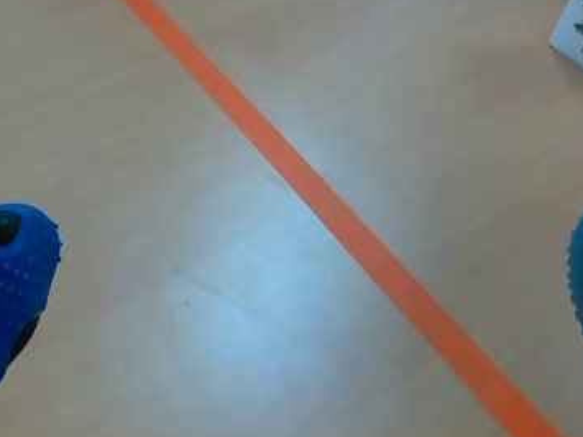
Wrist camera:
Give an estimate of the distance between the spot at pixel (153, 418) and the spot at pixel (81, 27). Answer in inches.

11.4 inches

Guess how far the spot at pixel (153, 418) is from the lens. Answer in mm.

296 millimeters

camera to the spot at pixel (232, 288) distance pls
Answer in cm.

33.7 centimeters

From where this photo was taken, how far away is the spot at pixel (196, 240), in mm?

353 millimeters

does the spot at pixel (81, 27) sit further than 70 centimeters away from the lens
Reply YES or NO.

NO

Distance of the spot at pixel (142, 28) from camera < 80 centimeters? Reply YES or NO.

YES

